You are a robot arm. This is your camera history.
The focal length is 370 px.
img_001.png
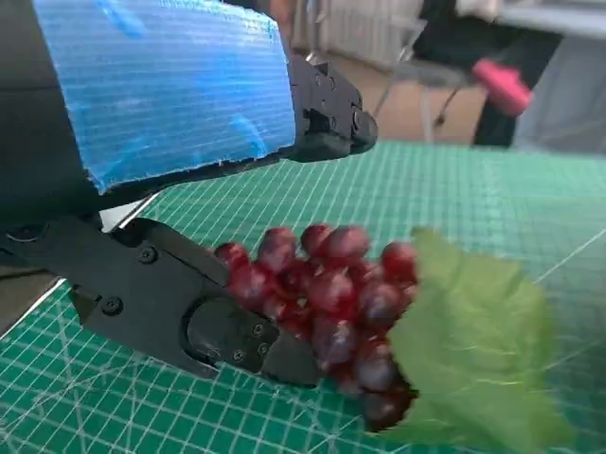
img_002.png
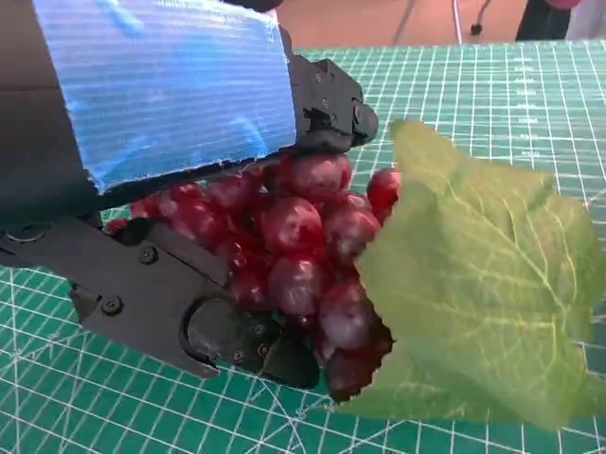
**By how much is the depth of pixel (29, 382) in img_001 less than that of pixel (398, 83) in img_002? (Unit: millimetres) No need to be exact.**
84 millimetres.

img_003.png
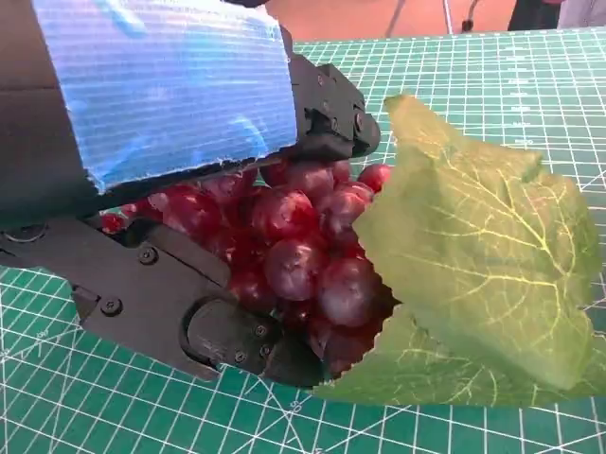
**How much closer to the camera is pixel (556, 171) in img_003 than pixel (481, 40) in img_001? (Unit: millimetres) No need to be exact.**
1325 millimetres.

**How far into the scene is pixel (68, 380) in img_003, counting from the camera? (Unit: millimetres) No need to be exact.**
142 millimetres.

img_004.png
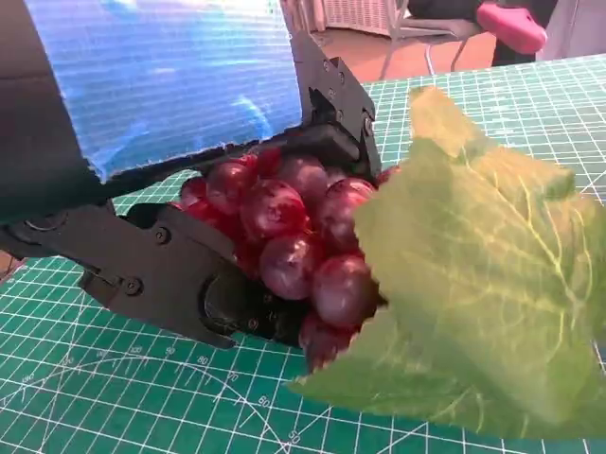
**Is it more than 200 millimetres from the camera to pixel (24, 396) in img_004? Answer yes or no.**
No.

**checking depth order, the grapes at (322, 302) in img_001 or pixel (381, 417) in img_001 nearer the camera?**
Pixel (381, 417) in img_001.

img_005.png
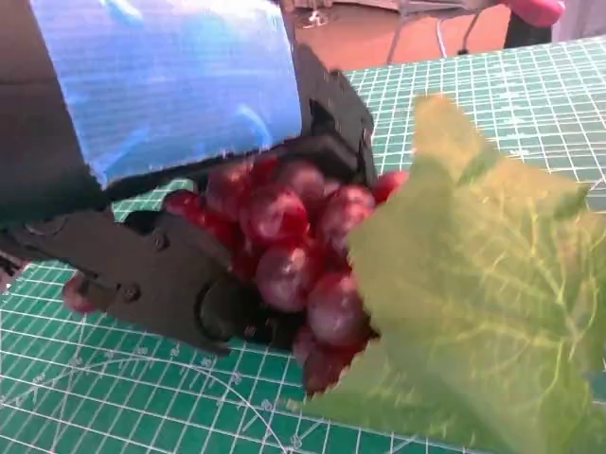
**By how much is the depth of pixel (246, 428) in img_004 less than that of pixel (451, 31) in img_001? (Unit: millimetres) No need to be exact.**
1477 millimetres.

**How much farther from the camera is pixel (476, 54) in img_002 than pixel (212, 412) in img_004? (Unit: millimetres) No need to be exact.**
154 millimetres.

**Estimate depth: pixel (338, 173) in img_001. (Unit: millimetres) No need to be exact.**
323 millimetres.

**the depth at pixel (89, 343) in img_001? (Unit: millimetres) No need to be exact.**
197 millimetres.

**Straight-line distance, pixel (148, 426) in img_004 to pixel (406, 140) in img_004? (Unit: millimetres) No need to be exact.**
199 millimetres.

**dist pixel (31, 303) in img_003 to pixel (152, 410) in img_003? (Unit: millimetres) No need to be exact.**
90 millimetres.

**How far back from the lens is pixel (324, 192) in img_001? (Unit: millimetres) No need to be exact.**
300 millimetres.

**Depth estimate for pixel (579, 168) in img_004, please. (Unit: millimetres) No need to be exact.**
180 millimetres.

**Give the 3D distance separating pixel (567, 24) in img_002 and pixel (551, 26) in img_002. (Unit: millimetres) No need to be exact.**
72 millimetres.

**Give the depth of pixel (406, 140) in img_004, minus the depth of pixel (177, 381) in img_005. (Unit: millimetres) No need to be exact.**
91 millimetres.

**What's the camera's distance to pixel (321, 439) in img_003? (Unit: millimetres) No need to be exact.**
113 millimetres.

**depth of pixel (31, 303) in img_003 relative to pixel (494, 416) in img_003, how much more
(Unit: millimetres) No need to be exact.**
61 millimetres.

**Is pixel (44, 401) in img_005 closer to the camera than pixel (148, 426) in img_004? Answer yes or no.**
No.

